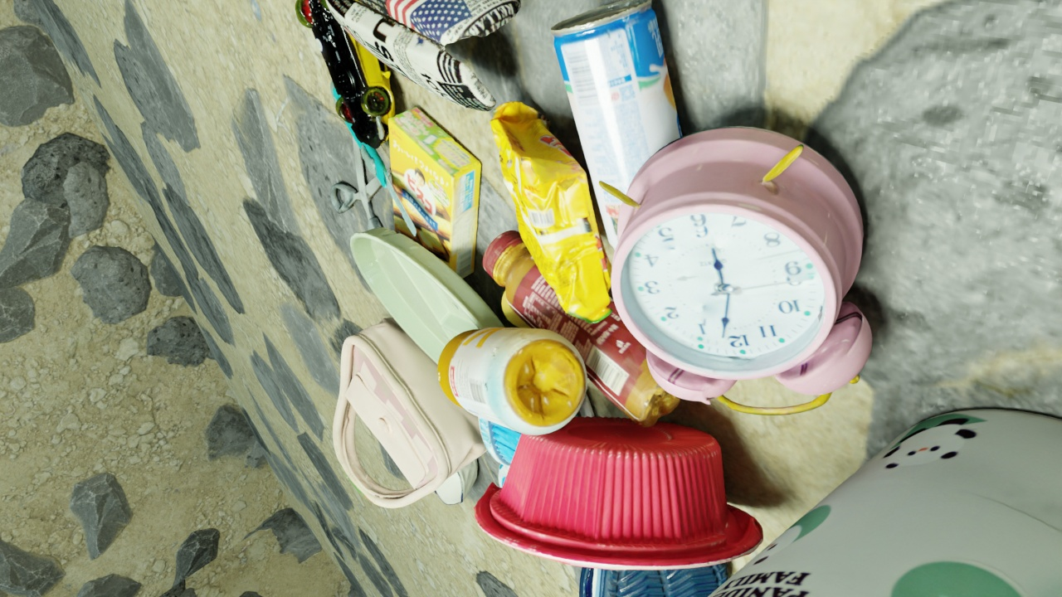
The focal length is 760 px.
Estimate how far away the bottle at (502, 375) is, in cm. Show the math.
Endpoints: (438, 379), (586, 379)
Real size ≈ 10.7 cm
Size in pixels = 586 - 438 = 148 px
Distance = focal length * real size / size in pixels = 760 * 10.7 / 148 = 54.9 cm
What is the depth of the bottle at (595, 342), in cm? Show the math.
Endpoints: (484, 253), (673, 408)
Real size ≈ 17.4 cm
Size in pixels = sqrt((673 - 484)^2 + (408 - 253)^2) = 244 px
Distance = focal length * real size / size in pixels = 760 * 17.4 / 244 = 54.2 cm
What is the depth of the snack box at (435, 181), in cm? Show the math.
Endpoints: (403, 112), (472, 271)
Real size ≈ 15.1 cm
Size in pixels = sqrt((472 - 403)^2 + (271 - 112)^2) = 173 px
Distance = focal length * real size / size in pixels = 760 * 15.1 / 173 = 66.3 cm
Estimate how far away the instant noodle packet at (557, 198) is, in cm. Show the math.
Endpoints: (524, 103), (588, 322)
Real size ≈ 14.2 cm
Size in pixels = sqrt((588 - 524)^2 + (322 - 103)^2) = 228 px
Distance = focal length * real size / size in pixels = 760 * 14.2 / 228 = 47.3 cm
